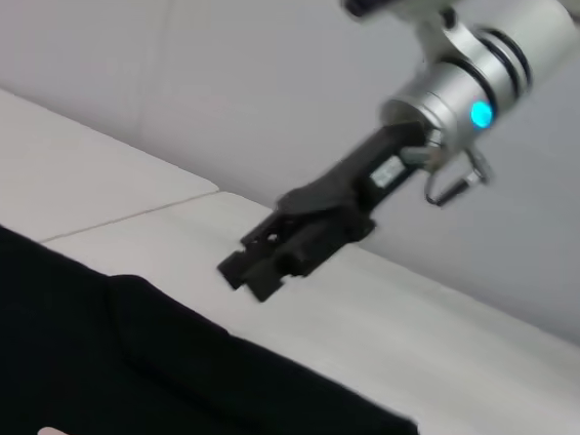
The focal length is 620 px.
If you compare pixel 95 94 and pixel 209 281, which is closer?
pixel 209 281

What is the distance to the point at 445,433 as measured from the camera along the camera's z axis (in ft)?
1.576

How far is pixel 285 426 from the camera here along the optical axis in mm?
406

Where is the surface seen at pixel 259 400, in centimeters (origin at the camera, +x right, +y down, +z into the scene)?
(-2.0, 12.3, 42.1)

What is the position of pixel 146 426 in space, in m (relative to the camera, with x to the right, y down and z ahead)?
(-0.083, 0.120, 0.361)

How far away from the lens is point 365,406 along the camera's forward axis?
457mm

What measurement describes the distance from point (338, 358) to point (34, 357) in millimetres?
249

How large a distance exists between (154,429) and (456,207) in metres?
0.544

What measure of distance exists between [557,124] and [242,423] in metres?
0.547

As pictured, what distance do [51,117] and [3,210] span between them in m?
0.383

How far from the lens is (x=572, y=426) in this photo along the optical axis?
566 millimetres

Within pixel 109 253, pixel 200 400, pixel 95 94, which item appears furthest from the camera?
pixel 95 94

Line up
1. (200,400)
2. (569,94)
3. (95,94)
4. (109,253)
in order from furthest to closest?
(95,94)
(569,94)
(109,253)
(200,400)

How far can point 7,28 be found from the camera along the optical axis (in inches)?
37.50

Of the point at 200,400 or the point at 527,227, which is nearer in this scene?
the point at 200,400

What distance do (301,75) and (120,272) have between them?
16.03 inches

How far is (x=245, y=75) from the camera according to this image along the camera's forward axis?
85.2 cm

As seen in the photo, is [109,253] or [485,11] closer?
[109,253]

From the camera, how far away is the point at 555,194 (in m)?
0.764

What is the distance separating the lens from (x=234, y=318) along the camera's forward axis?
1.738 feet

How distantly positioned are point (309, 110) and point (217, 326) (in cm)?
42.3

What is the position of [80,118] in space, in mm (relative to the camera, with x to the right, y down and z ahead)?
(-320, -151, 947)

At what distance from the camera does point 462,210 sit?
80.0 centimetres
